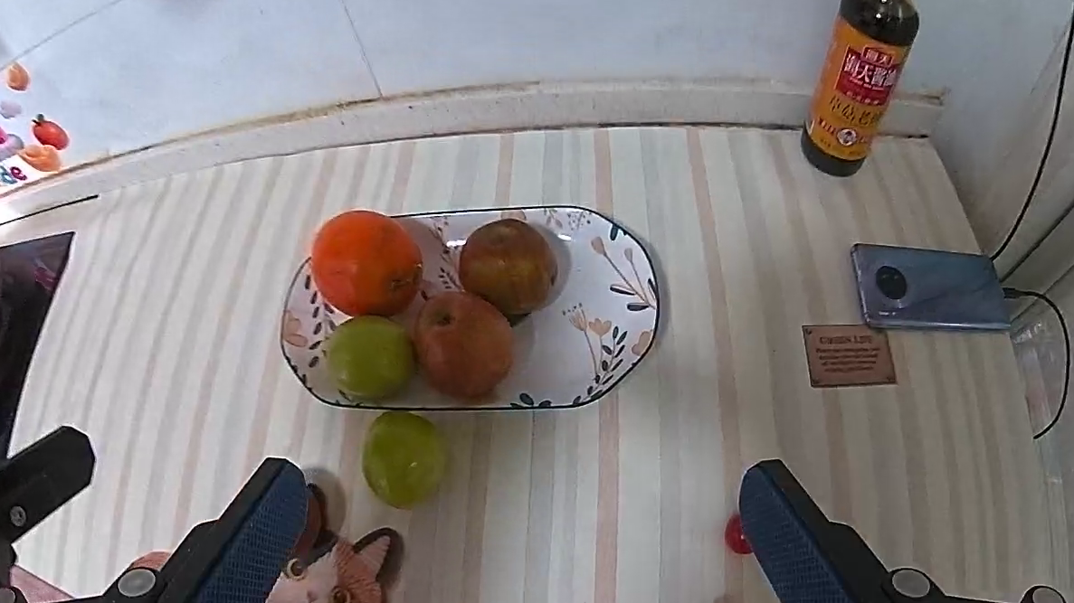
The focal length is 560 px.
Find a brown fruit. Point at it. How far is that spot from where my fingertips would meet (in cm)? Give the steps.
Where the fingertips would meet: at (525, 464), depth ≈ 12.9 cm
Brown fruit: at (461, 336), depth ≈ 33.6 cm
Forward = object depth − fingertip depth = 33.6 − 12.9 = 20.7 cm
Right of the fingertips ≈ -3.7 cm
Down from the fingertips ≈ -2.0 cm
Straight-line distance = √(forward² + right² + down²) = √(20.7² + (-3.7)² + (-2.0)²) = 21.1 cm
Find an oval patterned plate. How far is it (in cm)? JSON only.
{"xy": [593, 333], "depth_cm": 38.9}
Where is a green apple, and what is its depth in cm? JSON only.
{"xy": [401, 443], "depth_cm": 32.7}
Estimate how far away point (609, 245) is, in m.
0.406
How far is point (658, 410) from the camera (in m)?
0.365
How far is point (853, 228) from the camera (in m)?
0.410
